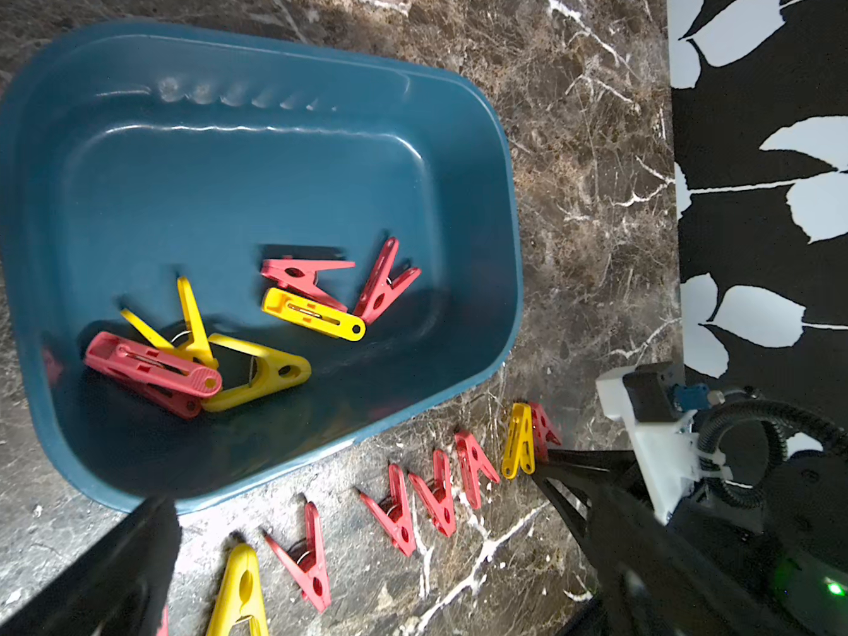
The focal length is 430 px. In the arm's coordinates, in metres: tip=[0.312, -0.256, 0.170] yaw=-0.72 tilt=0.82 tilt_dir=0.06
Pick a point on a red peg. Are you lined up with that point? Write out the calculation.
Red peg: at (308, 563)
Where the gripper would land, going straight down: (207, 398)
Error right in the image ≈ 0.060 m
Error up in the image ≈ -0.096 m
Image right, in the arm's axes = (cos(yaw), sin(yaw)) = (cos(-0.72), sin(-0.72)) = (0.752, -0.659)
Image up, in the arm's axes = (-sin(yaw), cos(yaw)) = (0.659, 0.752)
Move = error right × image right + error up × image up = 0.060 × (0.752, -0.659) + (-0.096) × (0.659, 0.752) = (-0.018, -0.112) m
New position = tip + move = (0.312, -0.256) + (-0.018, -0.112) = (0.294, -0.368) m
Distance to move = √((-0.018)² + (-0.112)²) = 0.113 m
Lined up (within 0.02 m)? 0.113 ≥ 0.02, so no
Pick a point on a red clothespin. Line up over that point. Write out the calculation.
Red clothespin: at (384, 289)
Where the gripper would land, going straight down: (207, 398)
Error right in the image ≈ 0.105 m
Error up in the image ≈ 0.051 m
Image right, in the arm's axes = (cos(yaw), sin(yaw)) = (cos(-0.72), sin(-0.72)) = (0.752, -0.659)
Image up, in the arm's axes = (-sin(yaw), cos(yaw)) = (0.659, 0.752)
Move = error right × image right + error up × image up = 0.105 × (0.752, -0.659) + 0.051 × (0.659, 0.752) = (0.113, -0.031) m
New position = tip + move = (0.312, -0.256) + (0.113, -0.031) = (0.425, -0.287) m
Distance to move = √(0.113² + (-0.031)²) = 0.117 m
Already lined up (within 0.02 m)? 0.117 ≥ 0.02, so no
